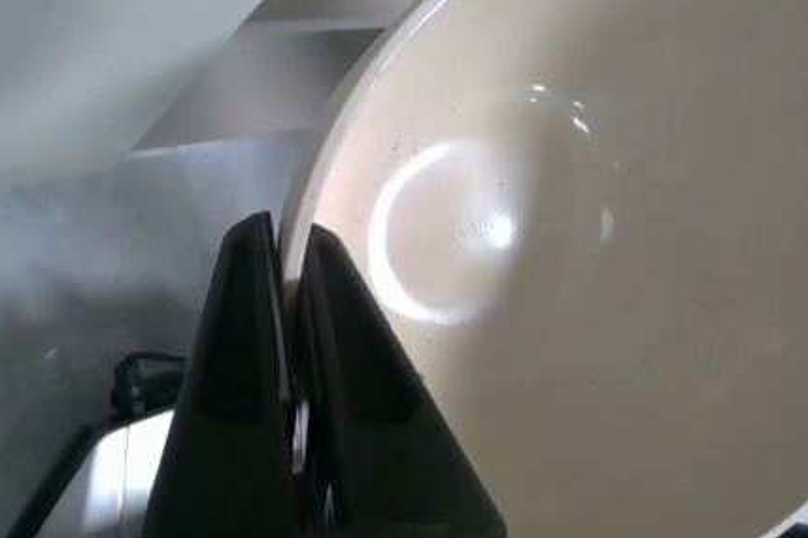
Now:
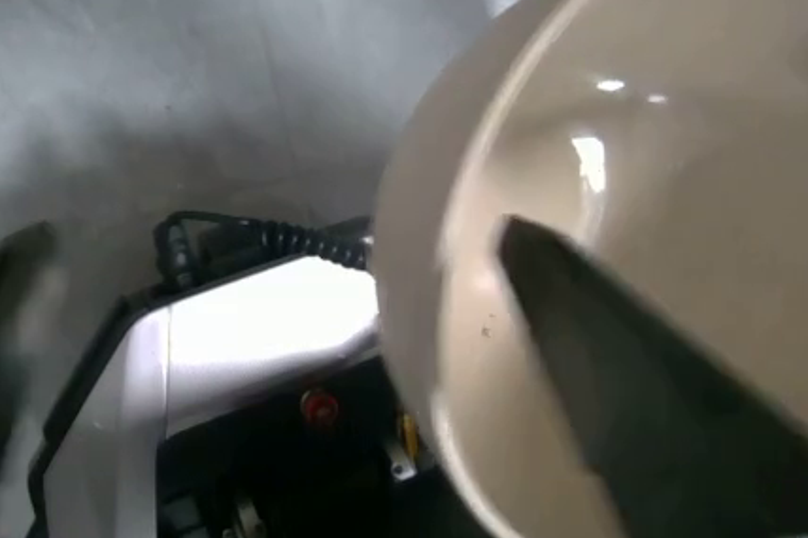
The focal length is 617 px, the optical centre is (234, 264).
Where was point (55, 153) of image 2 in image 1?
[17, 310]
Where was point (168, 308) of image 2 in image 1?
[127, 428]
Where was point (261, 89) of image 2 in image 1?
[190, 265]
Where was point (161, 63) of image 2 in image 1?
[112, 242]
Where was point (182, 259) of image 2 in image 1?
[136, 391]
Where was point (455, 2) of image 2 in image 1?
hidden
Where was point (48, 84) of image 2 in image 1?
[17, 254]
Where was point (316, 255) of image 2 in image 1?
hidden
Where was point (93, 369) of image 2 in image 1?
[60, 482]
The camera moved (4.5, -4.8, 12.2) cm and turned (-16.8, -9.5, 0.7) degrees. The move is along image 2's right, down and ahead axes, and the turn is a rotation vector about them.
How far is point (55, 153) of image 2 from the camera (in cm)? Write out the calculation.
Same point in image 1: (17, 310)
Lens distortion: small
Corrected for the turn = (17, 310) rotated by (16.8, 9.5, -0.7) degrees = (123, 130)
Disparity in x = 123 - 55 = 68 px
Pixels from centre = 123 - 234 = -111 px
Depth = (focal length · move right - pixels from centre · move ahead) / disparity = (617 · 4.5 - (-111) · 12.2) / 68 = (2776.5 - (-1354.2)) / 68 = 4130.7 / 68 = 60.7 cm
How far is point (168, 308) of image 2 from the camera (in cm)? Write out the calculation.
Same point in image 1: (127, 428)
Lens distortion: small
Corrected for the turn = (127, 428) rotated by (16.8, 9.5, -0.7) degrees = (234, 243)
Disparity in x = 234 - 168 = 66 px
Pixels from centre = 234 - 234 = 0 px
Depth = (focal length · move right - pixels from centre · move ahead) / disparity = (617 · 4.5 - 0 · 12.2) / 66 = (2776.5 - 0) / 66 = 2776.5 / 66 = 42.1 cm
